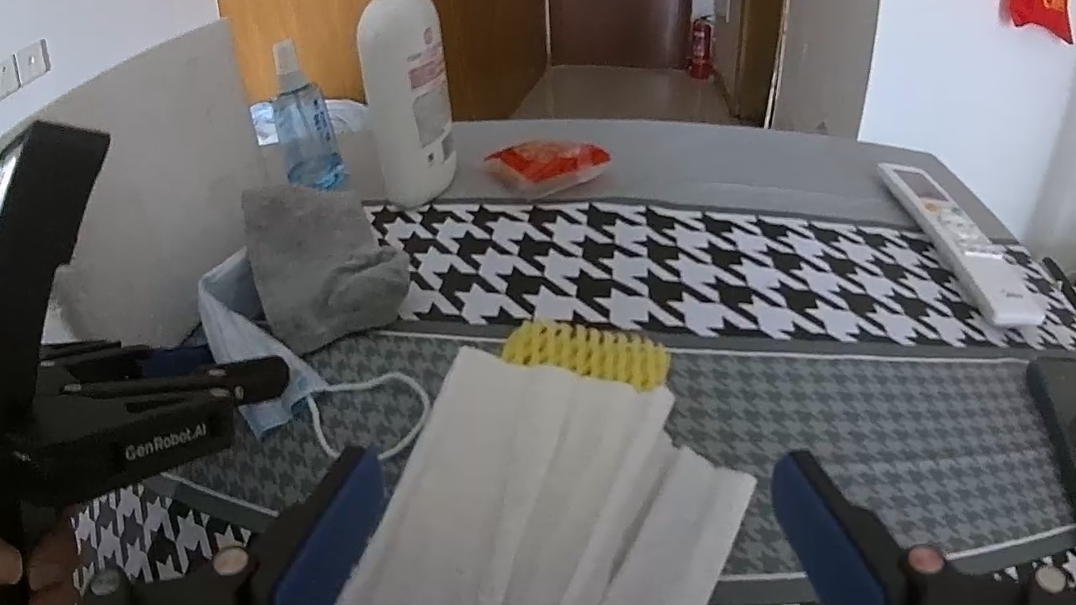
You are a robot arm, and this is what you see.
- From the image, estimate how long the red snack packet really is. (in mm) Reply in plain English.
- Best guess, 80 mm.
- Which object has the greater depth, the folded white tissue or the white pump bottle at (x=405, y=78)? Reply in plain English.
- The white pump bottle, I'd say.
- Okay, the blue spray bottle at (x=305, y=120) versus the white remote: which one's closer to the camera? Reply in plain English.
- The white remote sits closer.
